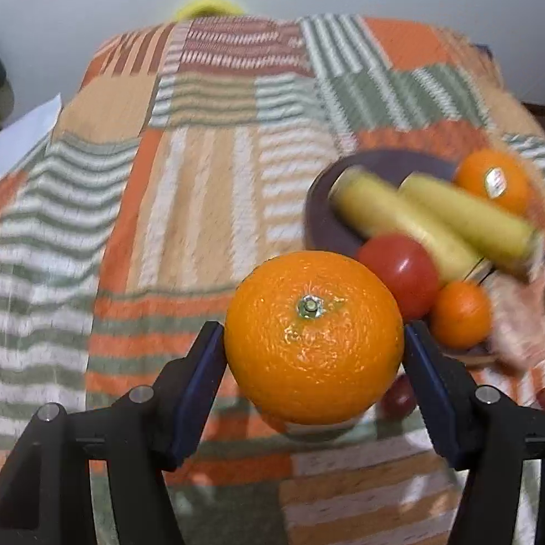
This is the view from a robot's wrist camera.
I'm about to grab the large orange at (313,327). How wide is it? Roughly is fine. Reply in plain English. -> The large orange at (313,327) is approximately 0.06 m in width.
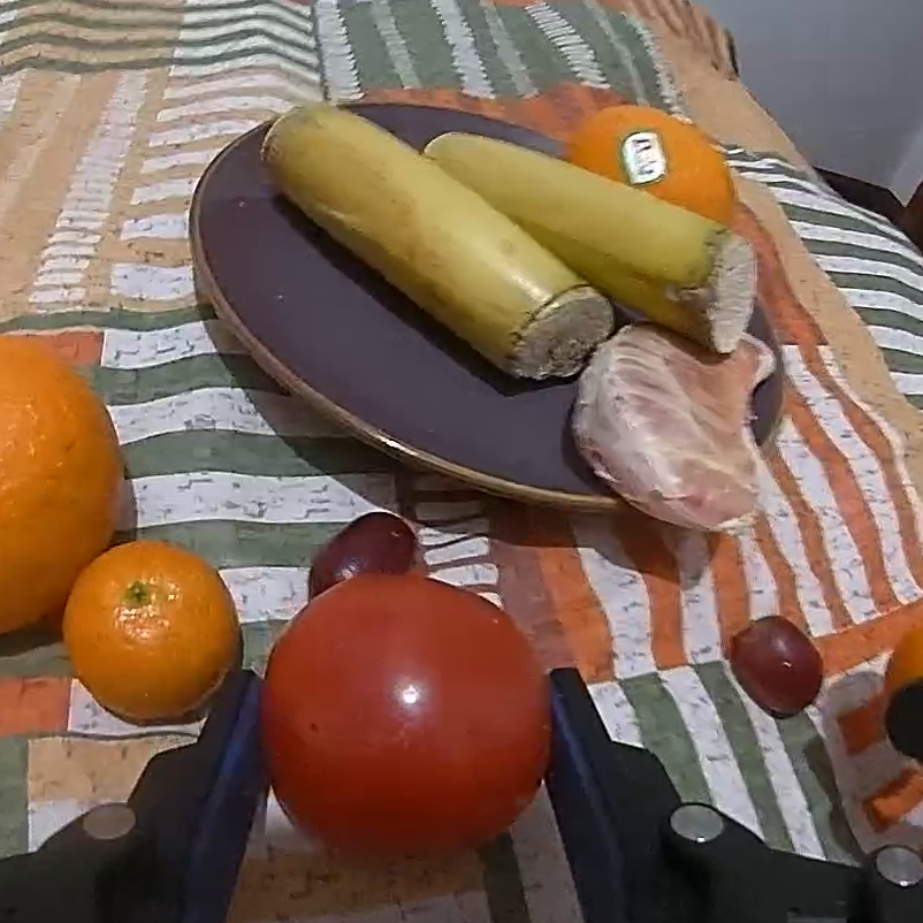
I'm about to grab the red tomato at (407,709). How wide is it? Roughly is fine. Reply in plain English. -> The red tomato at (407,709) is approximately 0.04 m in width.
